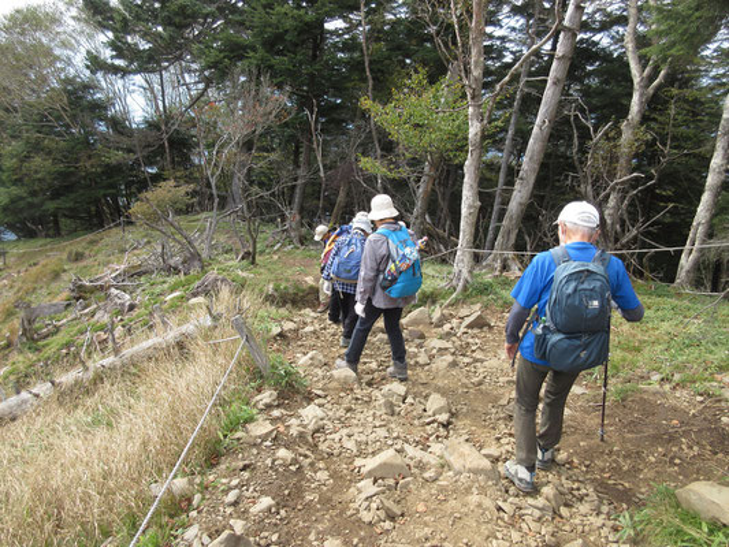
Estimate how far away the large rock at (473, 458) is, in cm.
254.5
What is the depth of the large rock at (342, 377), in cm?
376.6
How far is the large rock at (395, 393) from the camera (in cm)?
360.0
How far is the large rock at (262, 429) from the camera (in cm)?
285.7
